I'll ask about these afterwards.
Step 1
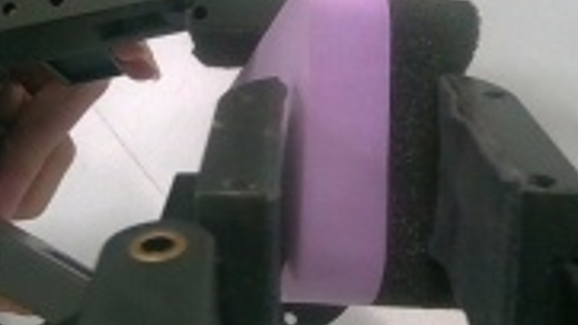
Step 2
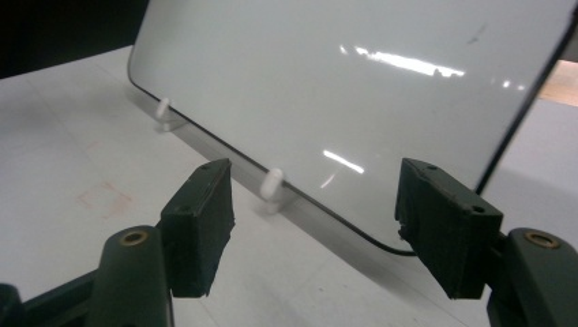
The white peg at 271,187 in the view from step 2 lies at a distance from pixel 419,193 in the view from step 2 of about 13.0 centimeters.
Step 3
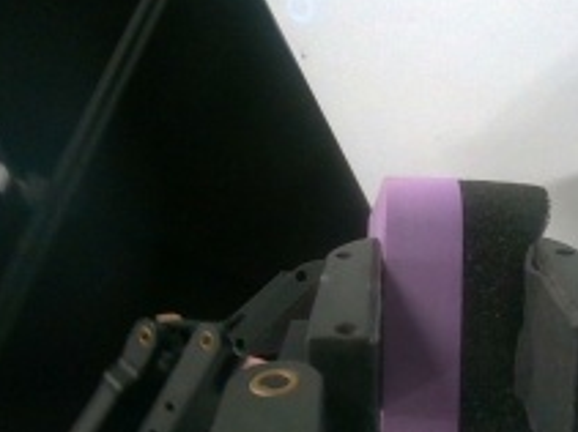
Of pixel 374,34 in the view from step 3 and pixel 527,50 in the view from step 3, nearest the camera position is pixel 527,50 in the view from step 3.
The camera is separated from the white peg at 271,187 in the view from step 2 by 20.7 centimeters.
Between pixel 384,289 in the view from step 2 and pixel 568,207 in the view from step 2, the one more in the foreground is pixel 384,289 in the view from step 2.
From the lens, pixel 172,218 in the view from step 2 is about 7.0 centimeters away.
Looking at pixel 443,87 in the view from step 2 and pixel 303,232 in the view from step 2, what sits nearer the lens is pixel 443,87 in the view from step 2.
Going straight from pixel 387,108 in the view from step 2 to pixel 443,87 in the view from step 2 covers 3.1 centimeters.
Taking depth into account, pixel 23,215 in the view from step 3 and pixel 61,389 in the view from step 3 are 31.1 centimeters apart.
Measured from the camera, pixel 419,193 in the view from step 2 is 8.8 centimeters away.
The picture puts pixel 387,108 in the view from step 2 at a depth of 17.4 centimeters.
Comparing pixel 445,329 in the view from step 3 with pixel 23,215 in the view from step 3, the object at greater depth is pixel 23,215 in the view from step 3.
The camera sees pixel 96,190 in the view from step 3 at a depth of 109.5 centimeters.
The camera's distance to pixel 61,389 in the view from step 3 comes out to 105.7 centimeters.
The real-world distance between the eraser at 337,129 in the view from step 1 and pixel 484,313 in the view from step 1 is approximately 3.2 centimeters.
